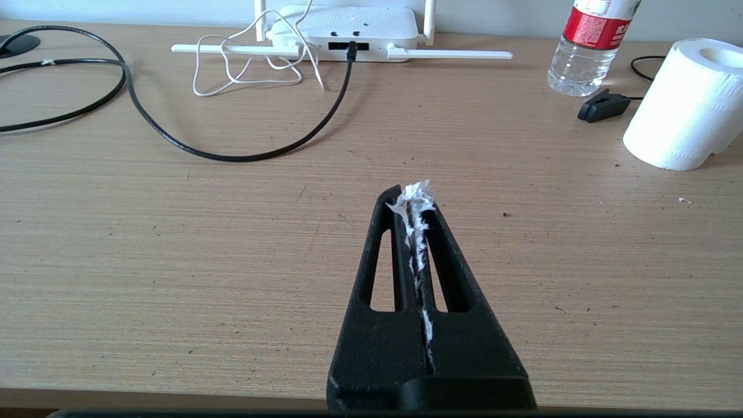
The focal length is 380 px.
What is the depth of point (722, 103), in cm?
33.5
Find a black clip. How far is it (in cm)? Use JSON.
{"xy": [604, 105], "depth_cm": 43.7}
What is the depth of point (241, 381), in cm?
23.6
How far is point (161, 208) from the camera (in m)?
0.33
